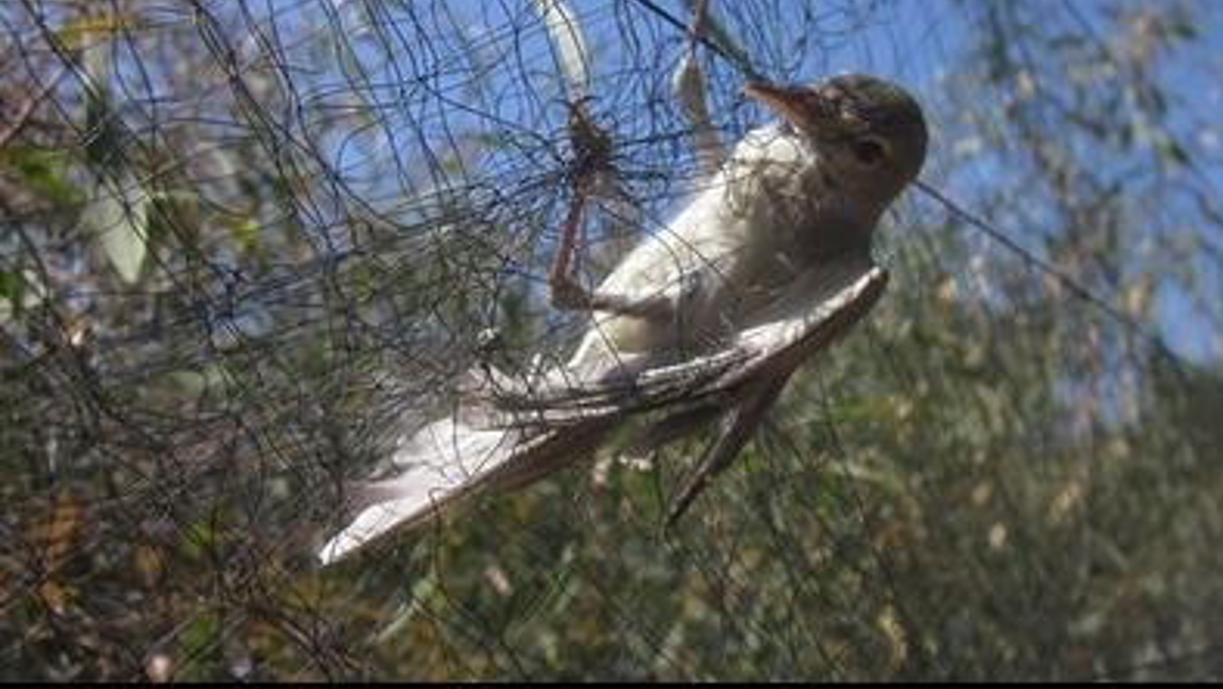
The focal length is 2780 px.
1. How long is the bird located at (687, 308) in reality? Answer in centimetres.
I'd guess 12.8 centimetres.
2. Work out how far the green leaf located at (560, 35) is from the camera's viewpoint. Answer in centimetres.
The depth is 44.4 centimetres.
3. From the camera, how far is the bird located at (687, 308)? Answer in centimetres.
Approximately 47.8 centimetres.
